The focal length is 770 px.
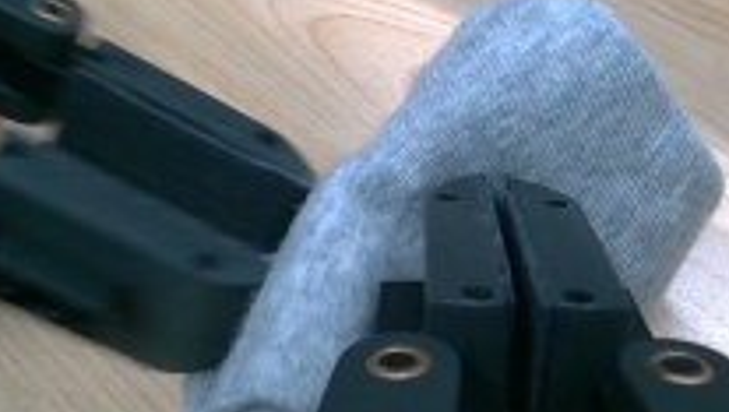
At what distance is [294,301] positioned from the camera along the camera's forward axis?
88mm

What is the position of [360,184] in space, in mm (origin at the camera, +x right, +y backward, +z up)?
(0, -94, 3)

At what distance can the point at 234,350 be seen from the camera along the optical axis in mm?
96

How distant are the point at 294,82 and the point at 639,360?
119 mm

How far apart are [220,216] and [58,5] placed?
4.0cm

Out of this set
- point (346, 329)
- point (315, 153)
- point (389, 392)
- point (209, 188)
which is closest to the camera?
point (389, 392)

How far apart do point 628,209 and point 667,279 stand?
0.100 feet

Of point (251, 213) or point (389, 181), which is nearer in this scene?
point (389, 181)

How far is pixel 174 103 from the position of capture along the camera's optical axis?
0.117 metres

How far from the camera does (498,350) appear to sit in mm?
72

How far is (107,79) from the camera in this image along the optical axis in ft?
0.379

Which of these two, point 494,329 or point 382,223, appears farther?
point 382,223

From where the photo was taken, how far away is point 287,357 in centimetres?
8.6

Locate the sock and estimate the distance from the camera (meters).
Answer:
(568,93), 0.088 meters

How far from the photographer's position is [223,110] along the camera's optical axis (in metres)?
0.122

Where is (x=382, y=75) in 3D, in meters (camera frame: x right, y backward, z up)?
(0.004, -0.168, 0.028)

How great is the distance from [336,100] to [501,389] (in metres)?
0.103

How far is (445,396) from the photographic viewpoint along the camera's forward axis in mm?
63
